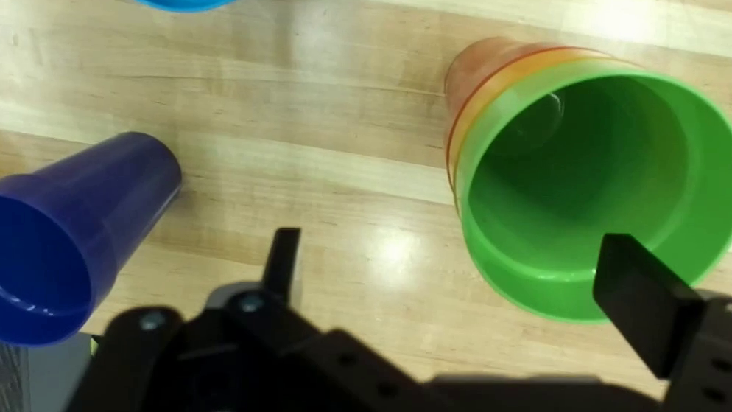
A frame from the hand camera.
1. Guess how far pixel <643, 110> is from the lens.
Maybe 0.217 meters.
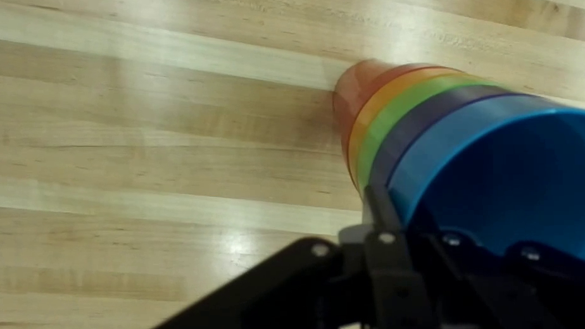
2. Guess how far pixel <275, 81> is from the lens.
Maybe 0.380 meters.
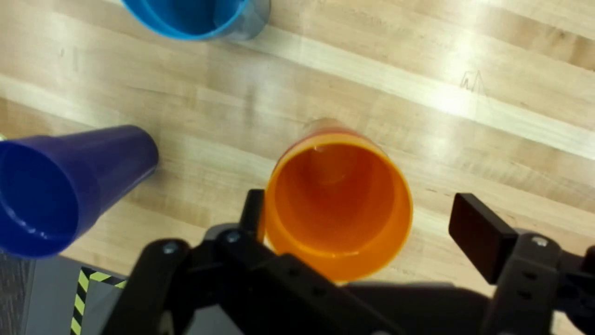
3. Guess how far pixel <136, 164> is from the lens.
Maybe 0.328 meters.
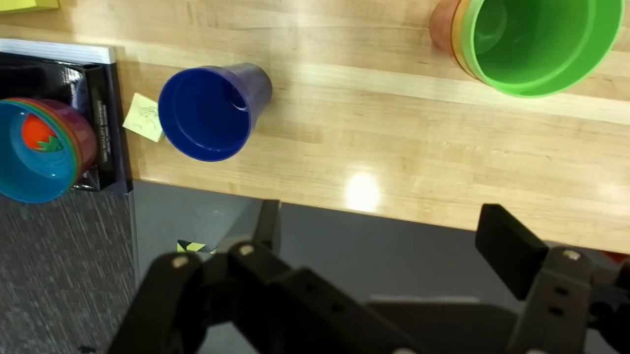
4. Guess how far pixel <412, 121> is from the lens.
Maybe 0.466 meters.
